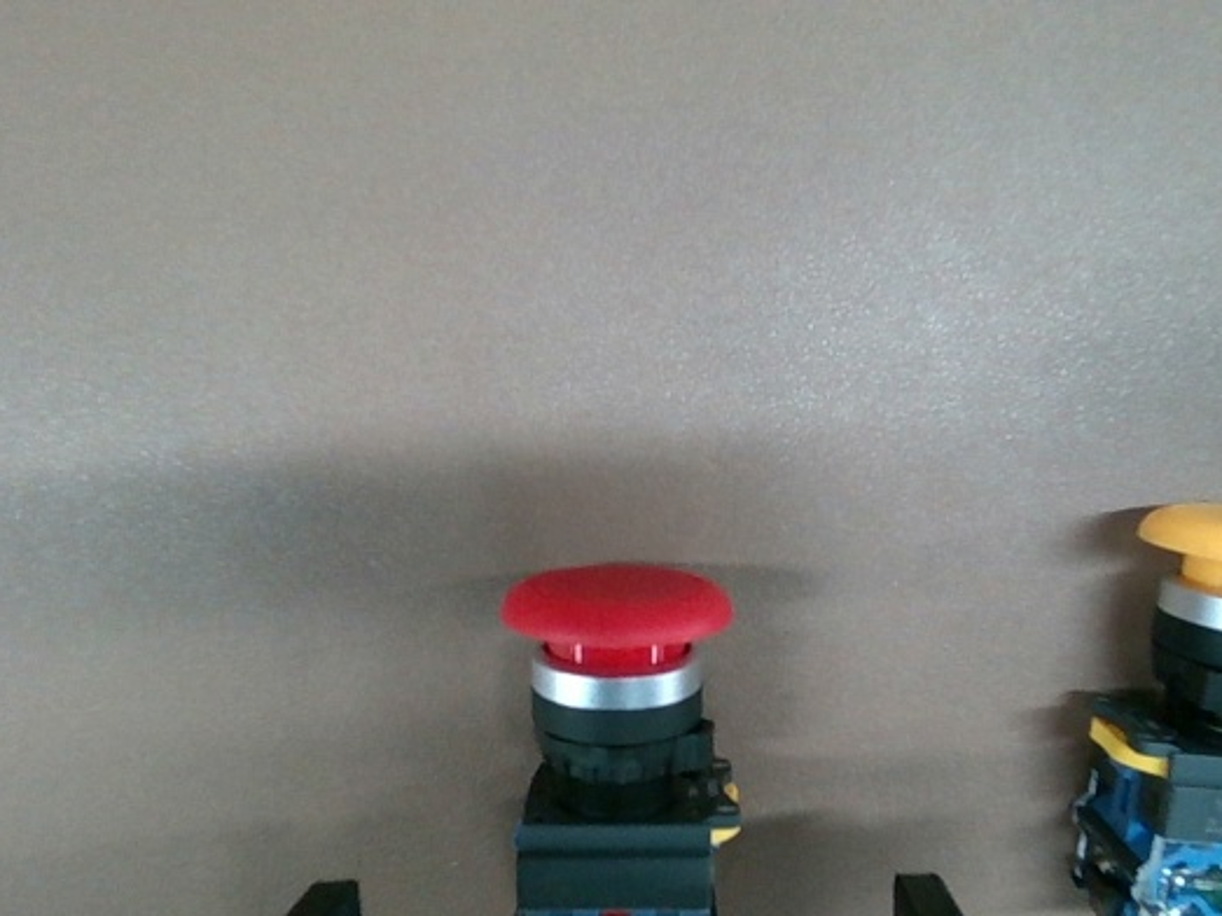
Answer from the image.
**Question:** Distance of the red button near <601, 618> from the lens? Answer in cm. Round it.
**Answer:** 14 cm

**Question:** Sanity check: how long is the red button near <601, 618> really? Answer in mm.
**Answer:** 37 mm

